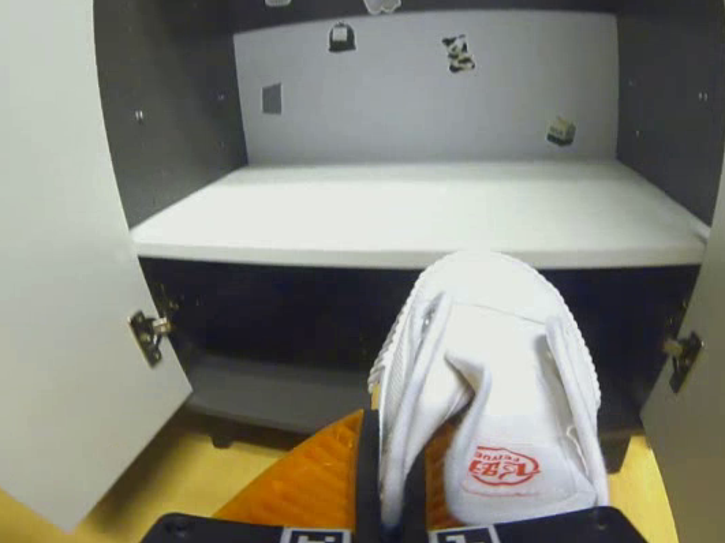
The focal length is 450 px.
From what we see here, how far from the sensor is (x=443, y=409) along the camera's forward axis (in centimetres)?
12.7

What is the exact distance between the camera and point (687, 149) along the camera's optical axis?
27.6cm

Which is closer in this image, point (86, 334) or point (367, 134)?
point (86, 334)

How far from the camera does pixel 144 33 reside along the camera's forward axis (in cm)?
32.3

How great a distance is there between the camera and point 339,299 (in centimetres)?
59.8

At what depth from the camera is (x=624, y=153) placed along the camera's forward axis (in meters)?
0.43

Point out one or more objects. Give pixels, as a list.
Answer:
- white shoe (493, 385)

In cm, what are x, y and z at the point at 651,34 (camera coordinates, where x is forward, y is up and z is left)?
(29.1, 25.0, -28.2)

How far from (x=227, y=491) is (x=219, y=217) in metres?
0.37

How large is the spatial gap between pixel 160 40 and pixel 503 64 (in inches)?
15.45

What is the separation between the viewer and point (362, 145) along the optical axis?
1.772ft

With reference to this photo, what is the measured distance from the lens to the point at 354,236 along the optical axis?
0.32 metres

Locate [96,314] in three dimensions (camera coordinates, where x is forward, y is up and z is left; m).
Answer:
(0.312, -0.047, 0.220)

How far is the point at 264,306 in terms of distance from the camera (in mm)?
593

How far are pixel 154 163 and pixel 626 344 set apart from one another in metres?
0.54

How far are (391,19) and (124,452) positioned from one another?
0.61 metres

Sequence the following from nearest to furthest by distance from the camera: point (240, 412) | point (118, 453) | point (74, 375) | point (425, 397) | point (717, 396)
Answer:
point (425, 397)
point (717, 396)
point (74, 375)
point (118, 453)
point (240, 412)

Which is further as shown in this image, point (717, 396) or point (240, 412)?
point (240, 412)
